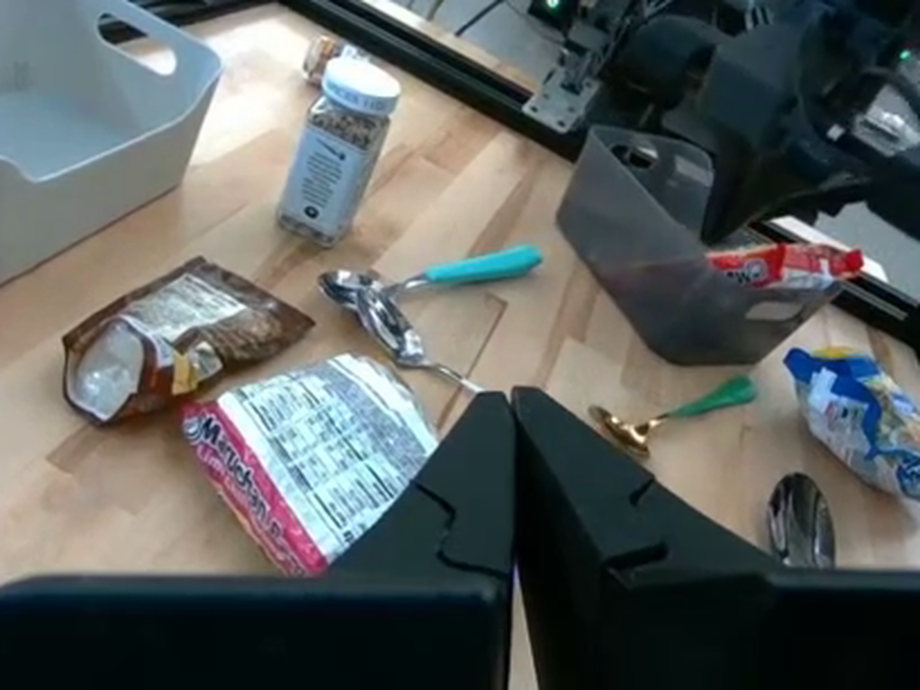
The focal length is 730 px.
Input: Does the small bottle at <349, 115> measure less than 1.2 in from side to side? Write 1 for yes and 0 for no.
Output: 0
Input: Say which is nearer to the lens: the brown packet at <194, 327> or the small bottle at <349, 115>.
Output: brown packet
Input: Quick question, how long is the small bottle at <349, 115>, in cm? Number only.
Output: 11
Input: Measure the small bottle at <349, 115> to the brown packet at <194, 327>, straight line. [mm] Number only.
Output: 147
